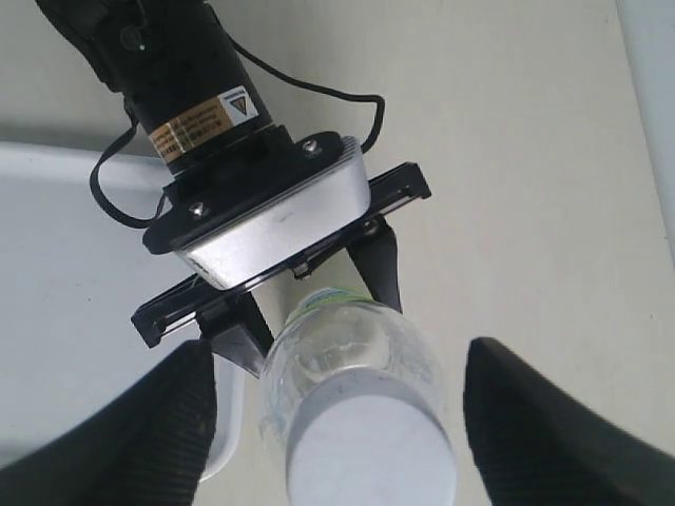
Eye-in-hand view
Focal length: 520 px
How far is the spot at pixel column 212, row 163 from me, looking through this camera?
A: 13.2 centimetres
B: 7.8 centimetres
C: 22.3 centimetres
C
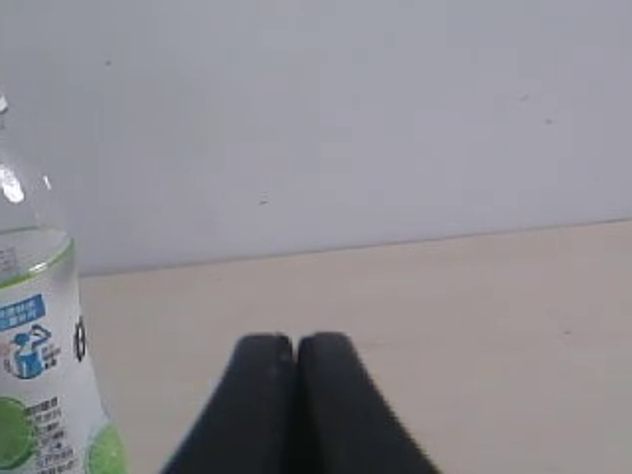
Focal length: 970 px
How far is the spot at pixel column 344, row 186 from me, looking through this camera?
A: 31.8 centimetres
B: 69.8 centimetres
B
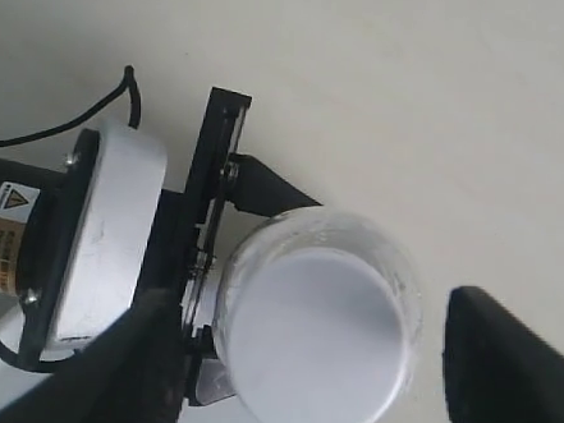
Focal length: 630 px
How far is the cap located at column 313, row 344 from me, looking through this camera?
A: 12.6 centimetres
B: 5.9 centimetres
A
